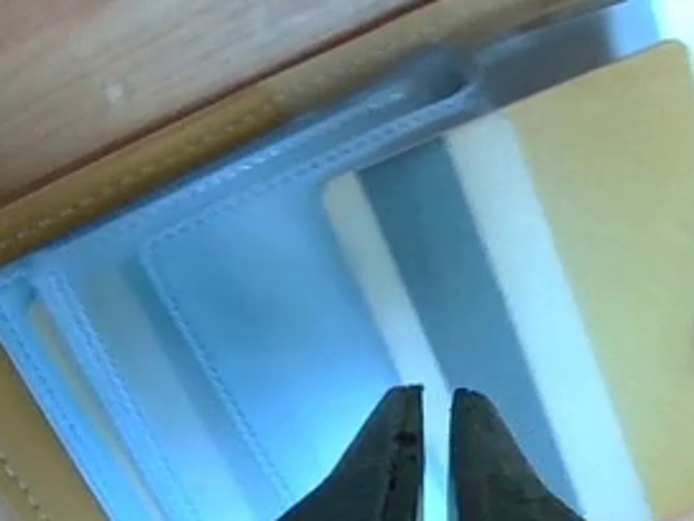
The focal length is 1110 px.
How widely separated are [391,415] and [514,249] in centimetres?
3.7

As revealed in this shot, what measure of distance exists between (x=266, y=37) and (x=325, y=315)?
3.9cm

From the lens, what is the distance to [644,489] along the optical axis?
179 mm

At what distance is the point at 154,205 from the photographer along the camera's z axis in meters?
0.148

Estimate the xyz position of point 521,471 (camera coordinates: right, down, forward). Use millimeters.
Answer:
(18, 21, 109)

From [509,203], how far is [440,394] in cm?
3.2

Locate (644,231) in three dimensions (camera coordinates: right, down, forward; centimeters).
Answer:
(4.3, -0.4, 15.7)

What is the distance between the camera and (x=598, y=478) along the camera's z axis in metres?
0.176

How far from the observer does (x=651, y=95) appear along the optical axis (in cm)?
14.8

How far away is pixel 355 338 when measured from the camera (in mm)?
159

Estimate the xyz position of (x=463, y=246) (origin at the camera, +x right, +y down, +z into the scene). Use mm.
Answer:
(16, -2, 154)

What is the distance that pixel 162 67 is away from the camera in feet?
0.497

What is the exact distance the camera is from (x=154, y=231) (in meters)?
0.148

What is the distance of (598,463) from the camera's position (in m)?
0.175

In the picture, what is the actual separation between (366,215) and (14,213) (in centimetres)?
4.7

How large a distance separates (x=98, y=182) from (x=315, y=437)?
0.048m

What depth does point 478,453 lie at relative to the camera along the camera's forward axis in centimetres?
11.5
